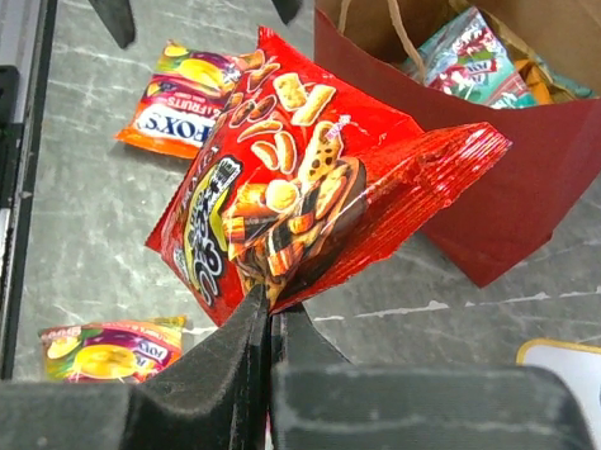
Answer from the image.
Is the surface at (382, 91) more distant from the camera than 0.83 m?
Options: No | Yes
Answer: No
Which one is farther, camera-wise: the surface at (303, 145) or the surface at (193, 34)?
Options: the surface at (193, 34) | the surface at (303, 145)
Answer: the surface at (193, 34)
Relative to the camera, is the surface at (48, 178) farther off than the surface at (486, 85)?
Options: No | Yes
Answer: Yes
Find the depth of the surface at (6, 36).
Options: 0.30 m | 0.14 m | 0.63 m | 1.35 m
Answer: 0.63 m
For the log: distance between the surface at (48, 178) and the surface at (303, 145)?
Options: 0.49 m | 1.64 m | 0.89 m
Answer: 0.49 m
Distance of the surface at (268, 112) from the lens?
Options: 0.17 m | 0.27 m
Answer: 0.17 m
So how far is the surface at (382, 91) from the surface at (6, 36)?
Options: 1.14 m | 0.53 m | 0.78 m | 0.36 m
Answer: 0.53 m
